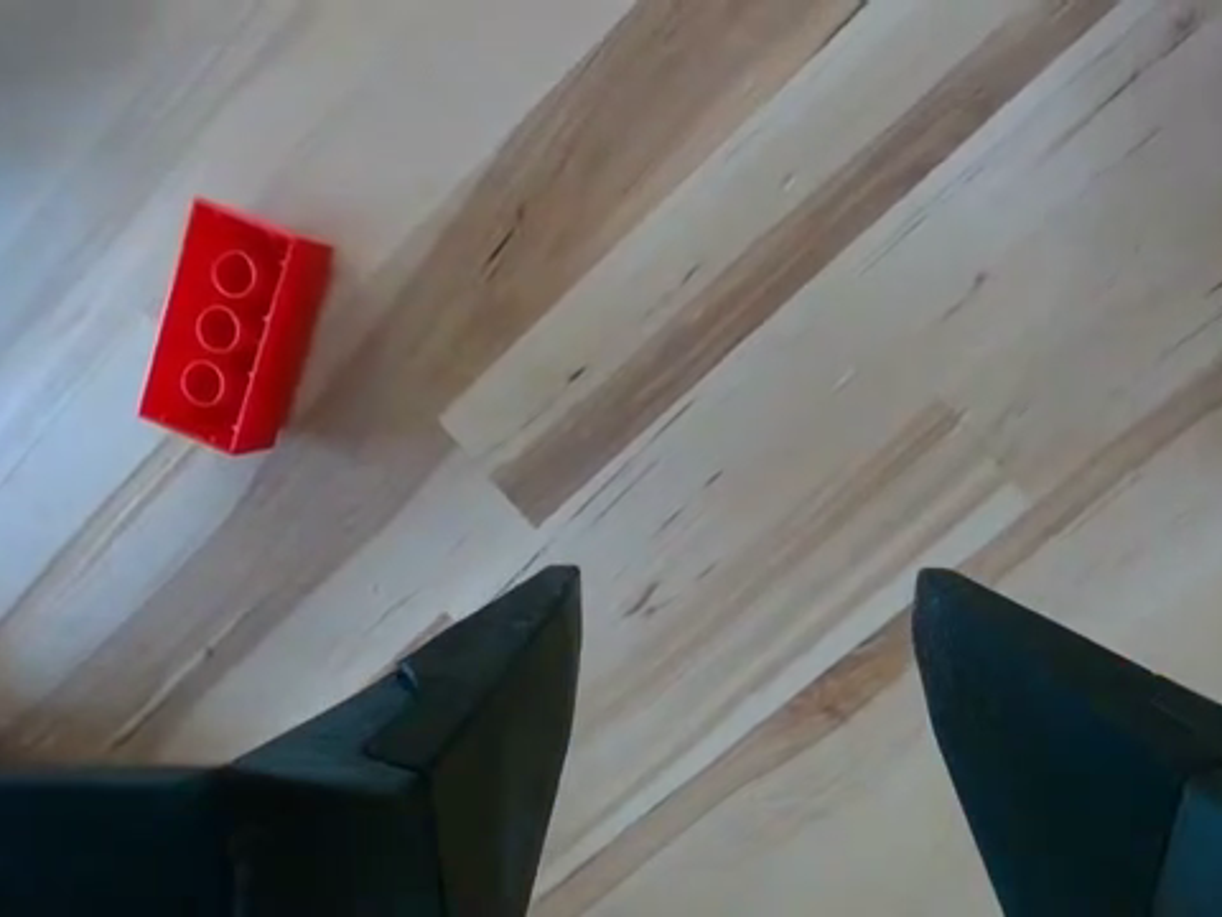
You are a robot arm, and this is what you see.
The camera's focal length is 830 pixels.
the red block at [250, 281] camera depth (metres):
0.231
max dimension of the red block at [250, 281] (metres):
0.064
